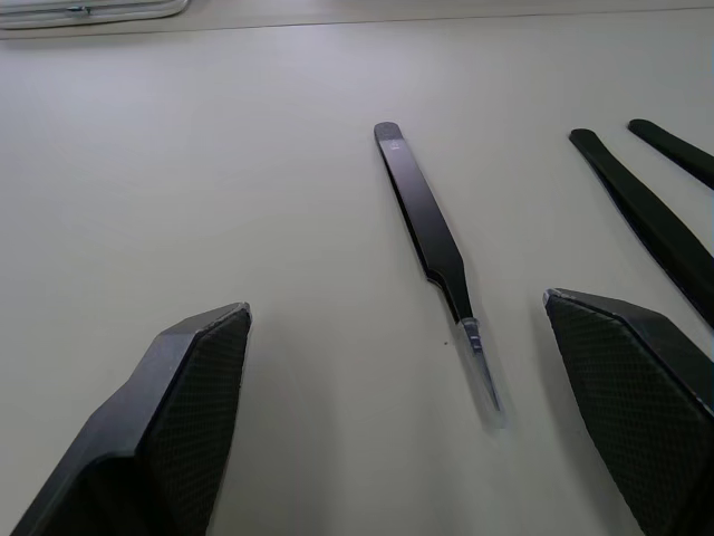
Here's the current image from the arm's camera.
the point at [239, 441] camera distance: 8.9 cm
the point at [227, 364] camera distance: 8.1 cm
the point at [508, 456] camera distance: 8.6 cm
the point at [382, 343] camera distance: 10.4 cm
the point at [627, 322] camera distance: 7.1 cm
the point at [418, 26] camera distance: 23.3 cm
